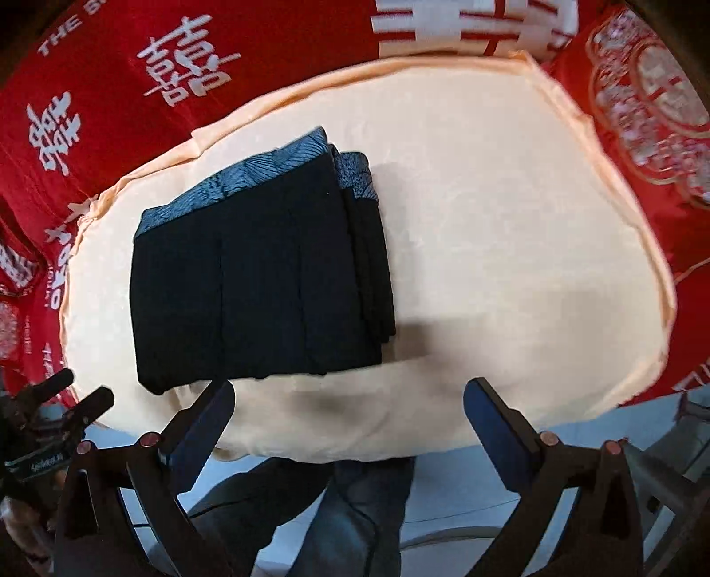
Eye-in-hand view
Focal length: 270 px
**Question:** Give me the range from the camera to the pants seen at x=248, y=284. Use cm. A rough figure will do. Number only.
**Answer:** 20

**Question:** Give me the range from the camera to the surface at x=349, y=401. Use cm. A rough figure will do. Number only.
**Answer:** 25

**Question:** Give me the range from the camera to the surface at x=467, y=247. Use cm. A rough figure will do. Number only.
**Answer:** 23

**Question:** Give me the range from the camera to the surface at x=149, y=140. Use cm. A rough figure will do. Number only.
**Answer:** 33

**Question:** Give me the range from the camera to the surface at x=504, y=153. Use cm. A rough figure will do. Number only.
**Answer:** 24

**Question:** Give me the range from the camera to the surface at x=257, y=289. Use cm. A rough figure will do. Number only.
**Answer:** 20

